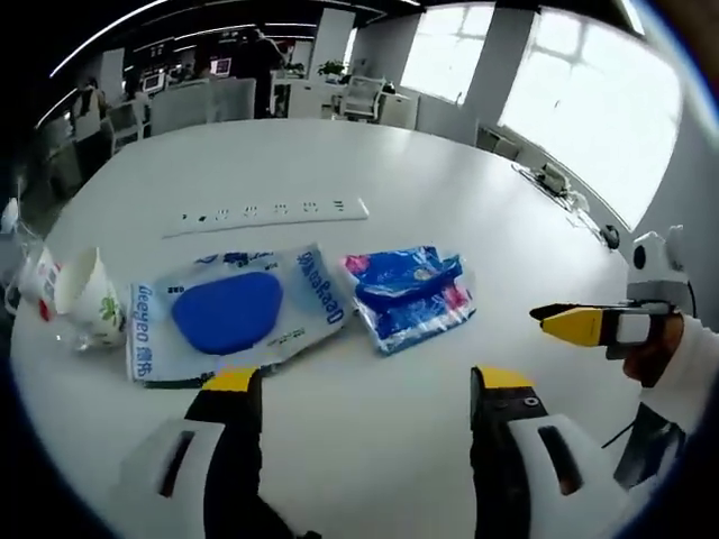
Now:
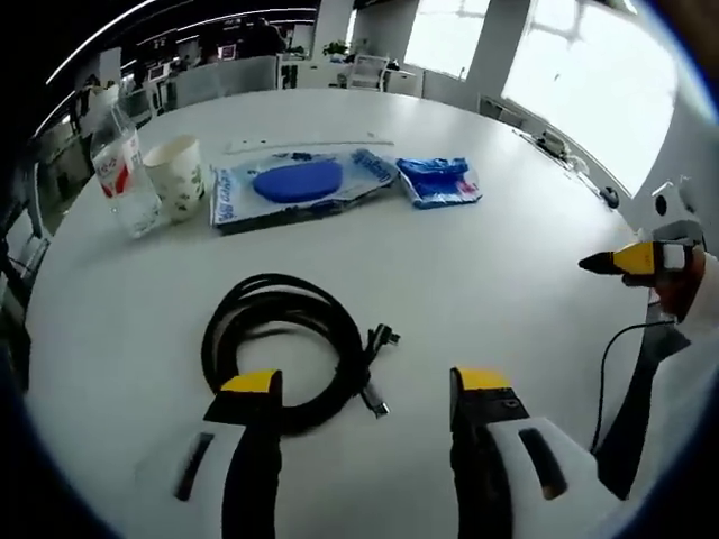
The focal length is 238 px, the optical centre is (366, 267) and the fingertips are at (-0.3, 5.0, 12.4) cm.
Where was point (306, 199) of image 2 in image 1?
[234, 349]
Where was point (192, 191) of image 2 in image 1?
[108, 328]
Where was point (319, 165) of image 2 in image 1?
[254, 281]
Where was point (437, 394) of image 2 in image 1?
out of view
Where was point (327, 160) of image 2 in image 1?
[266, 268]
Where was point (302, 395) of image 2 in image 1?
out of view
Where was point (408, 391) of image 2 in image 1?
out of view
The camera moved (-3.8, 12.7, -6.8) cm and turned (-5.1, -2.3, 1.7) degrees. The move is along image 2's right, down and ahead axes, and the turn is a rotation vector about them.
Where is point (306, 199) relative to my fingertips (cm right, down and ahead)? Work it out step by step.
In image 1: (234, 349)
Lens distortion: too large to triangulate
Estimated depth ≈ 23.6 cm
Right of the camera ≈ -6.3 cm
Down from the camera ≈ -7.1 cm
From the fingertips = (right, down, depth) - fingertips = (-6.3, -7.1, 23.6) - (-0.3, 5.0, 12.4) = (-6.0, -12.1, 11.2) cm
Between the fingers? no
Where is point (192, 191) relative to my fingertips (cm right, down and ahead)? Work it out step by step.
In image 1: (108, 328)
Lens distortion: too large to triangulate
Estimated depth ≈ 18.6 cm
Right of the camera ≈ -17.7 cm
Down from the camera ≈ -7.7 cm
From the fingertips = (right, down, depth) - fingertips = (-17.7, -7.7, 18.6) - (-0.3, 5.0, 12.4) = (-17.4, -12.7, 6.2) cm
Between the fingers? no
